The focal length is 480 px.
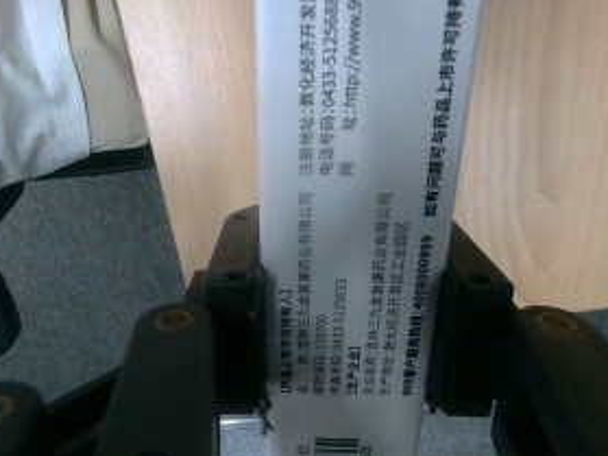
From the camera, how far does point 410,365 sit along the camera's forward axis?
0.087m

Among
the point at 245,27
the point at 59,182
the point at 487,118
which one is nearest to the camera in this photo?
the point at 245,27

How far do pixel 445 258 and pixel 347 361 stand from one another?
0.084 feet

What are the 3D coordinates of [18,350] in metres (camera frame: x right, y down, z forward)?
(-0.665, 0.284, 1.078)

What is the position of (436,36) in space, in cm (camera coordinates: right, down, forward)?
(1.8, -2.7, 6.6)

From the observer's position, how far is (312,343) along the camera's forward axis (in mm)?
85

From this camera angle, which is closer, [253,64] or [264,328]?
[264,328]

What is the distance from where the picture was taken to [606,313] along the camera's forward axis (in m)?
1.135

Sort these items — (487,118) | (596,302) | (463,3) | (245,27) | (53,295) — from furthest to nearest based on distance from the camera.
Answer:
(53,295) > (596,302) > (487,118) > (245,27) > (463,3)

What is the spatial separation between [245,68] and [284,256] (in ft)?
0.714

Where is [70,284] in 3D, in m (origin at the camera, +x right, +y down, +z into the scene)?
(-0.509, 0.123, 1.016)

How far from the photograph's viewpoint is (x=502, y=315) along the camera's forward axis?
0.253ft

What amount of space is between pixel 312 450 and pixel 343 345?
0.025 m

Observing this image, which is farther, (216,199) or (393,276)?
(216,199)

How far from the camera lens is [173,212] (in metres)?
0.306

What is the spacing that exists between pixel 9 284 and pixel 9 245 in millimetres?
98

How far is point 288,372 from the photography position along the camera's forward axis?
0.087 meters

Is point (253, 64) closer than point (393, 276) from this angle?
No

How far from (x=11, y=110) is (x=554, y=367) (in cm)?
34.7

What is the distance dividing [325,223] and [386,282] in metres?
0.015

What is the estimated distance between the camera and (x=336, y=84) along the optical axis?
0.223ft

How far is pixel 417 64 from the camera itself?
0.220 feet

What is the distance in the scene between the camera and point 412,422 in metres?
0.092
